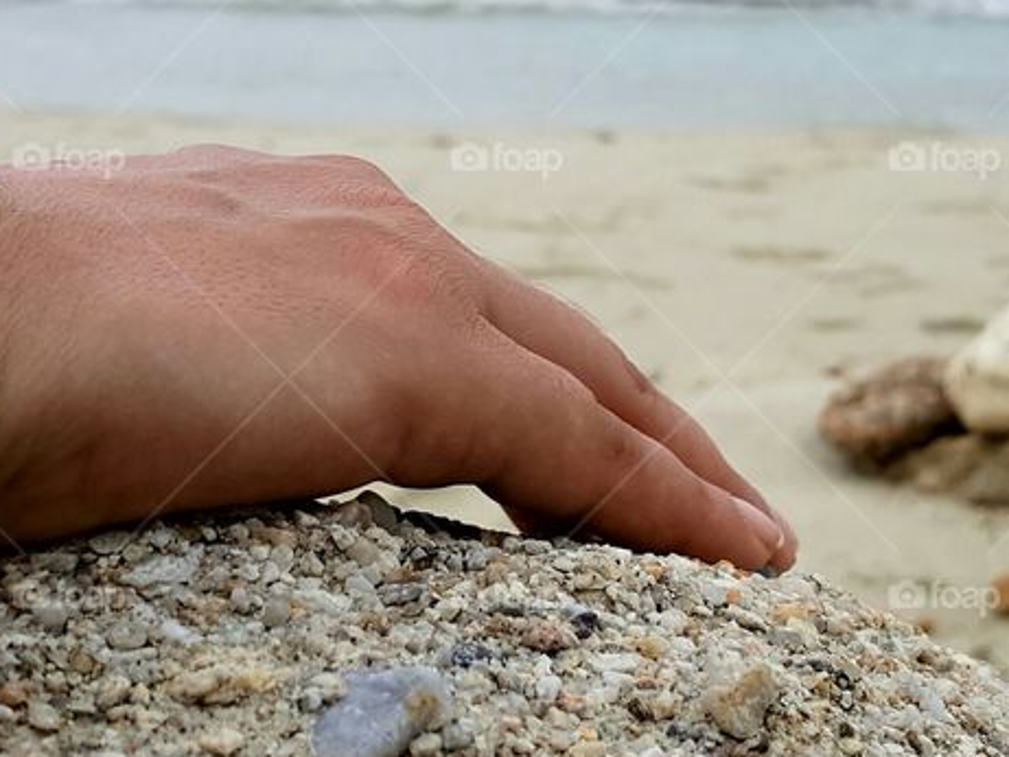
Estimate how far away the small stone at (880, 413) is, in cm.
64.0
